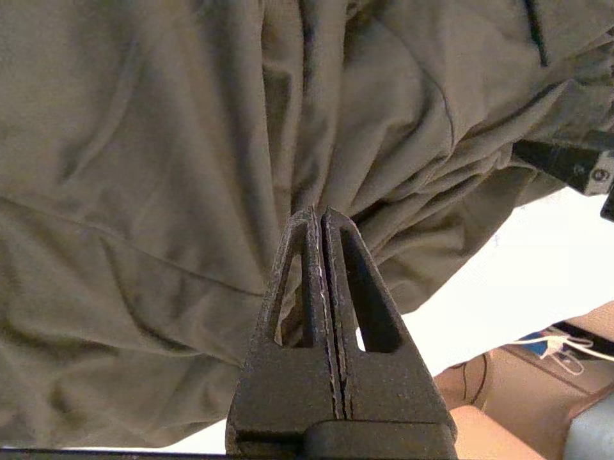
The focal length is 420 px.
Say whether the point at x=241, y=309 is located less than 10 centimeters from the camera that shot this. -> no
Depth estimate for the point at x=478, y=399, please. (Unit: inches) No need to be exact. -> 50 inches
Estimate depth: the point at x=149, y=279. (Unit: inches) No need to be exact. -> 7 inches
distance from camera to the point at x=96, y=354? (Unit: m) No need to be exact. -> 0.19 meters
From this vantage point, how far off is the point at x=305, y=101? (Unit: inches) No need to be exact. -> 8 inches
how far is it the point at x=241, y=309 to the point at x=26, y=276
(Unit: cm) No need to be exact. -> 9 centimeters
